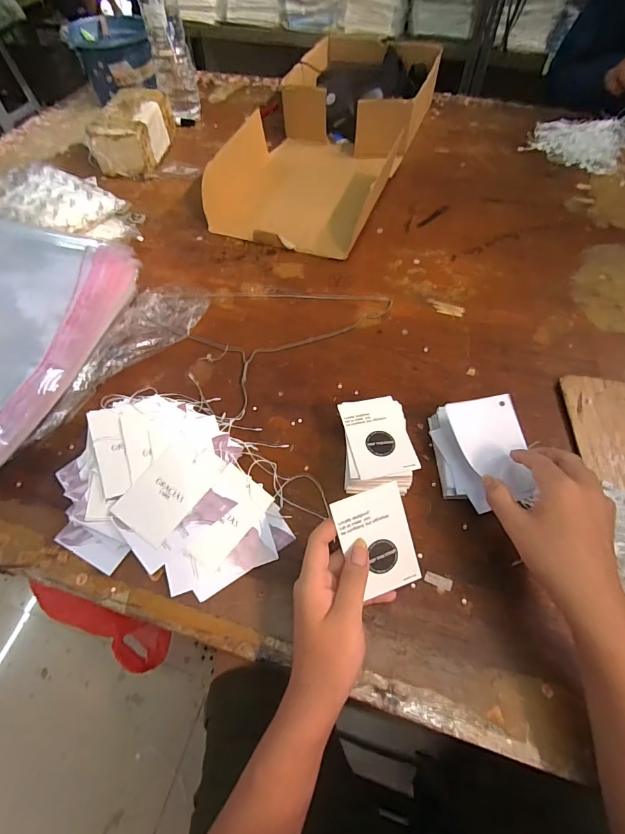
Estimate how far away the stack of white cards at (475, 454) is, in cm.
40.7
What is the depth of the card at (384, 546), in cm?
33.2
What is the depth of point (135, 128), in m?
0.74
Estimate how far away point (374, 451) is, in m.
0.40
